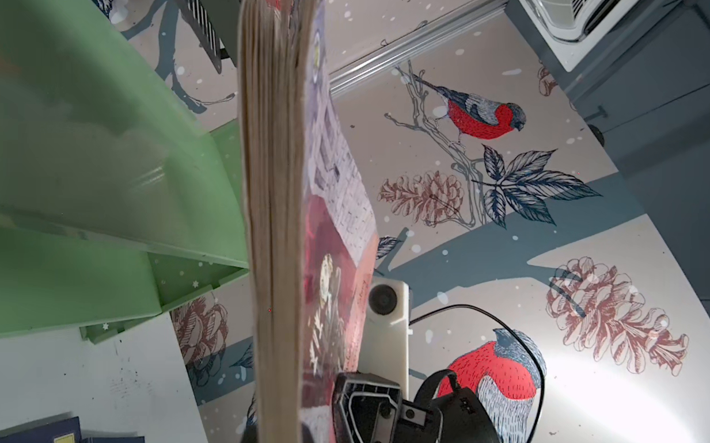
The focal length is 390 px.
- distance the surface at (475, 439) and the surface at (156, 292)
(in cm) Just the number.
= 41.0
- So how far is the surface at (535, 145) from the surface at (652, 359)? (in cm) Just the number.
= 41.0
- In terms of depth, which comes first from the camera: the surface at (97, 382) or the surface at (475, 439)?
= surface at (475, 439)
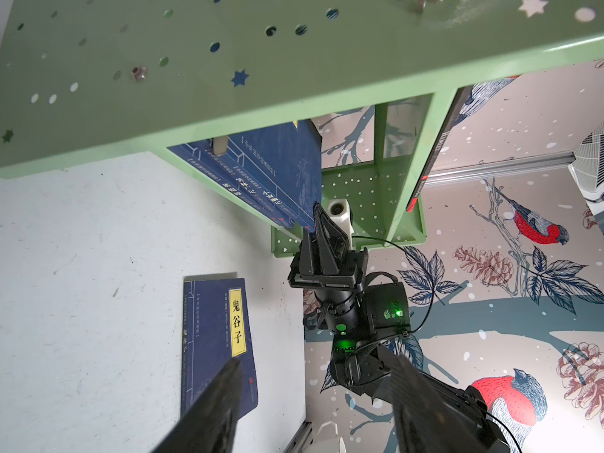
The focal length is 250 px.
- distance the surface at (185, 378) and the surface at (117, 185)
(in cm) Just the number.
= 21.1
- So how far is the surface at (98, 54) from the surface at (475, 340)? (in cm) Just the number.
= 95.5
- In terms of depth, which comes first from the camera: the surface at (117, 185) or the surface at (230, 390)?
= surface at (230, 390)
